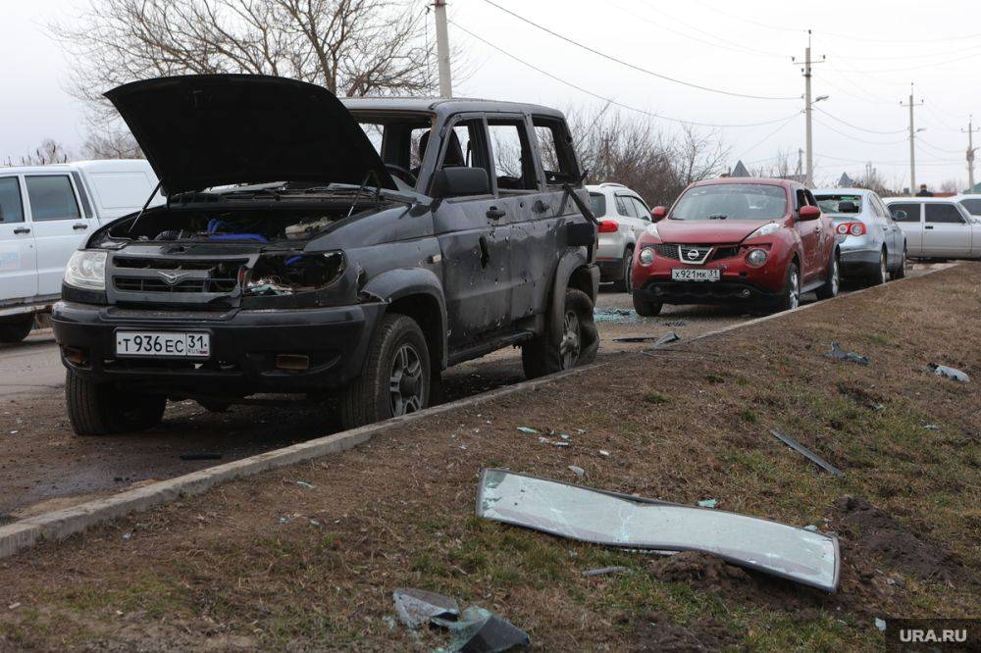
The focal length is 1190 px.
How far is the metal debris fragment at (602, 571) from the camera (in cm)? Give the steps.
Edges: (581, 575), (627, 568)
Physical size ≈ 17.1 cm
Size in the image = sqrt((627 - 581)^2 + (575 - 568)^2) = 47 px
Distance = focal length * physical size / size in the image = 1190 * 17.1 / 47 = 433.0 cm
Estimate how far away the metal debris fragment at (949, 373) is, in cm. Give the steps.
Edges: (928, 367), (970, 378)
Physical size ≈ 38.2 cm
Size in the image = sqrt((970 - 928)^2 + (378 - 367)^2) = 43 px
Distance = focal length * physical size / size in the image = 1190 * 38.2 / 43 = 1057.2 cm
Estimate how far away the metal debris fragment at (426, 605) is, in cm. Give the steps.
Edges: (394, 607), (459, 607)
Physical size ≈ 21.0 cm
Size in the image = 459 - 394 = 65 px
Distance = focal length * physical size / size in the image = 1190 * 21.0 / 65 = 384.5 cm
